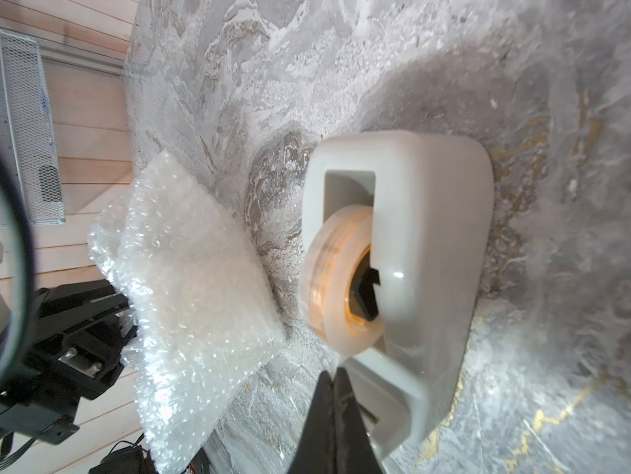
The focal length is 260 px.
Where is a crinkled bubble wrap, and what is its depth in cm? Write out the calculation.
Location: (172, 251)
Edges: (148, 164), (223, 412)
Size in the image = √((223 - 148)² + (412 - 164)²) = 259 px
Real size ≈ 17.6 cm
Depth = focal length × real size / size in the image = 260 × 17.6 / 259 = 17.7 cm
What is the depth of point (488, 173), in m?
0.095
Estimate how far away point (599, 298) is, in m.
0.083
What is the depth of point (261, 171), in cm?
22.0
